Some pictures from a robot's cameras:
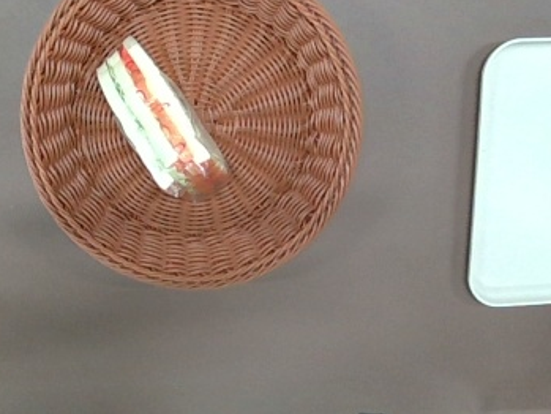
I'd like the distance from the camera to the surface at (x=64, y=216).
529 millimeters
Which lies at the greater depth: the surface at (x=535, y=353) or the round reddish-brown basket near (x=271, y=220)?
The surface at (x=535, y=353)
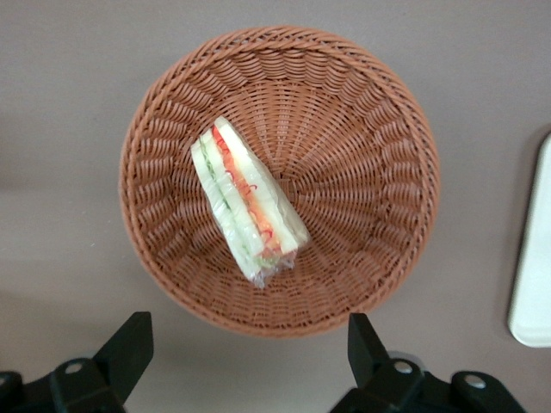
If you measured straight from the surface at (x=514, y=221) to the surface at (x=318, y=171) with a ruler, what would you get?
227 millimeters
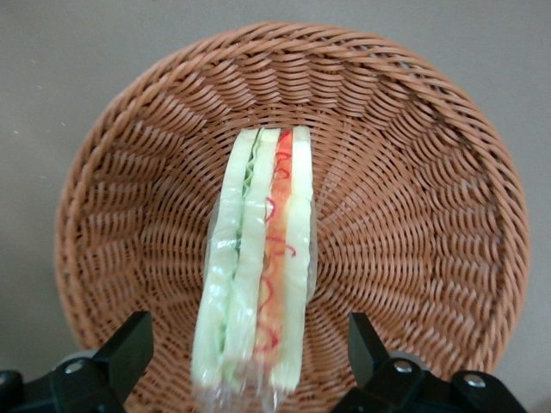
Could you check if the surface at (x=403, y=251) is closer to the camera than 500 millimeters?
Yes
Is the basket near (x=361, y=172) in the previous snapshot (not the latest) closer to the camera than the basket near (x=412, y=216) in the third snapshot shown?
No
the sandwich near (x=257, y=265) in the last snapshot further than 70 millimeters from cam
Yes
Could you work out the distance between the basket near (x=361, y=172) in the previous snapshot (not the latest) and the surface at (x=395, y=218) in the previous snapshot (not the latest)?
56 millimeters
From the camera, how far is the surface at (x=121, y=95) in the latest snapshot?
185 millimeters
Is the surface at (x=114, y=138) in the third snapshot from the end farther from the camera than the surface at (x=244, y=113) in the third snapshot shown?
Yes
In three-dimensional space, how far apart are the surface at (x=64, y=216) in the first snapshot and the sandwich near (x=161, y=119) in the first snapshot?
136 millimeters
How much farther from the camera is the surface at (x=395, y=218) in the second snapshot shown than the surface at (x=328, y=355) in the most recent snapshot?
73 millimeters
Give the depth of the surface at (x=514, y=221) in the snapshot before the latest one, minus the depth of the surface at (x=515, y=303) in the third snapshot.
160 millimeters
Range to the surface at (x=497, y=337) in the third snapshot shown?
211 millimeters
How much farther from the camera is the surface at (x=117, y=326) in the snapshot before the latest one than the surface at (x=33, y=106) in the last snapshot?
164 millimeters
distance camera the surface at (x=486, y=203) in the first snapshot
627 millimeters
